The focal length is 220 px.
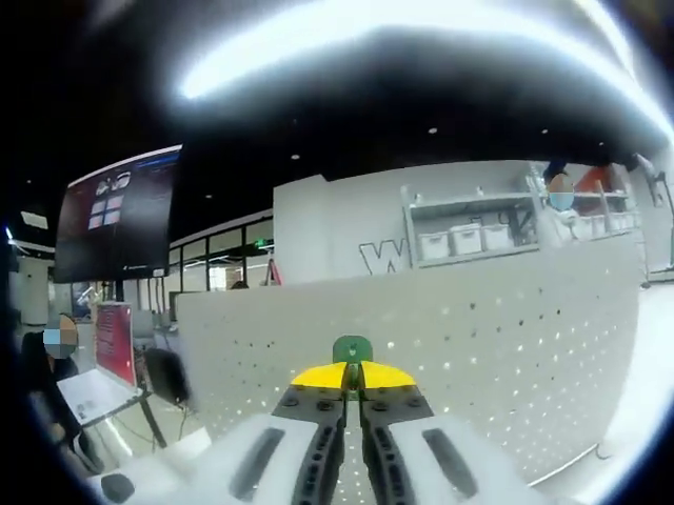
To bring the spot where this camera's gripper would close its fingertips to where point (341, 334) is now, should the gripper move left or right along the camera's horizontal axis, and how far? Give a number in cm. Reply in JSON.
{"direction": "left", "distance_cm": 1.9}

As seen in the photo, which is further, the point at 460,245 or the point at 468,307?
the point at 460,245

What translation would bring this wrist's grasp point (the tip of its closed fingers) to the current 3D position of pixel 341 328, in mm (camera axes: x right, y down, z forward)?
(-19, 9, 70)

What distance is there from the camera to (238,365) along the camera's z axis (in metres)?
0.223

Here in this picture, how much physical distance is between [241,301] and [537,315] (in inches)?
12.26

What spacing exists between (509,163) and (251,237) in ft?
14.450

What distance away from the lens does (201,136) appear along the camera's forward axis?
1747 mm

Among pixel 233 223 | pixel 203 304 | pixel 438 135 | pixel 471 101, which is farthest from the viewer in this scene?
pixel 233 223

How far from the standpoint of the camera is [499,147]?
2310 mm

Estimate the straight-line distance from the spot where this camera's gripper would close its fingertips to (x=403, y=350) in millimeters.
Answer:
70

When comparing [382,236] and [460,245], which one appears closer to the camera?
[460,245]

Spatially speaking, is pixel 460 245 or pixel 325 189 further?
pixel 325 189

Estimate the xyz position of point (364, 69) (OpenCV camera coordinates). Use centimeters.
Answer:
(12.2, -159.6, 137.6)

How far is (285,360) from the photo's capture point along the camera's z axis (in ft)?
0.684

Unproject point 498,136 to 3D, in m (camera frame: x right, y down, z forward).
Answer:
(1.928, -1.595, 2.097)

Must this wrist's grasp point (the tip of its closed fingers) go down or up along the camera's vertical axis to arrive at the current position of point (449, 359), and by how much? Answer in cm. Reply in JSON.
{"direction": "down", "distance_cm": 3.5}

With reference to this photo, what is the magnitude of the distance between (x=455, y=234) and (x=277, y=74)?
215.8cm

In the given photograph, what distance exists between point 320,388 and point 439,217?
261.2 cm

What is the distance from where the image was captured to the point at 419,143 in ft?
7.763

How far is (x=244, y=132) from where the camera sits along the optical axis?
1.890m

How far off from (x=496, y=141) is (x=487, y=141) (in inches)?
6.29

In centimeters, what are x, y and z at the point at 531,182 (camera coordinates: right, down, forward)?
(202.9, -85.5, 177.7)

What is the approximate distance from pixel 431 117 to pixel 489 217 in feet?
4.703

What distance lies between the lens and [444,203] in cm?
203.6

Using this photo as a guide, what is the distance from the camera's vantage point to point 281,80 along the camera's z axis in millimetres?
1388

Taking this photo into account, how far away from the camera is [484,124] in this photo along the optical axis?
194.8cm

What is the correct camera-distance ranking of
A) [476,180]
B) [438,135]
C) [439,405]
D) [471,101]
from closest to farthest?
[439,405] → [471,101] → [438,135] → [476,180]
